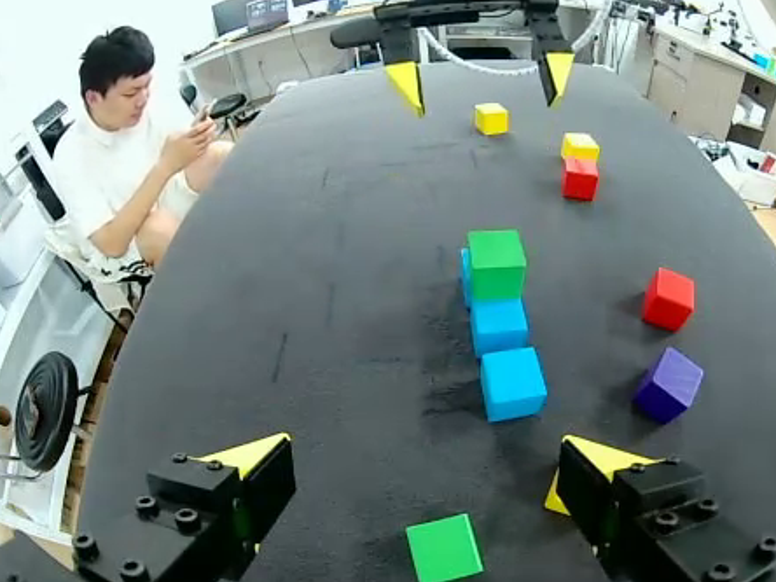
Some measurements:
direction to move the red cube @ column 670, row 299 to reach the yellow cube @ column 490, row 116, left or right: left
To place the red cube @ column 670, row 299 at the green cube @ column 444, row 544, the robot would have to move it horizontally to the left in the image.
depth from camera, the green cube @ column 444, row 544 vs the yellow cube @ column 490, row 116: closer
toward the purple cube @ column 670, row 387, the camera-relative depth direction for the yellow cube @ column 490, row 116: closer
